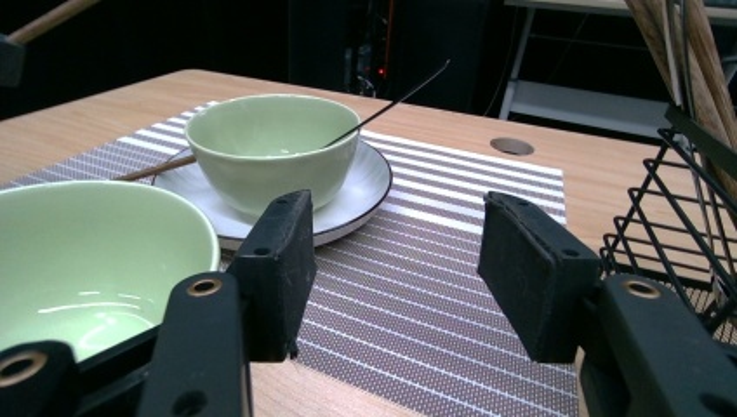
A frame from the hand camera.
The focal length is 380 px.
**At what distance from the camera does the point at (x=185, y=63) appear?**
1.368m

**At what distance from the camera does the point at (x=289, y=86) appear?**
0.588m

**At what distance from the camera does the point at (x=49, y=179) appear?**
0.326m

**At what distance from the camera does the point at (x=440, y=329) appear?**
0.212m

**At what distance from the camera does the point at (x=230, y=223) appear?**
0.276m

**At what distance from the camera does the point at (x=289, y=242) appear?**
0.079m

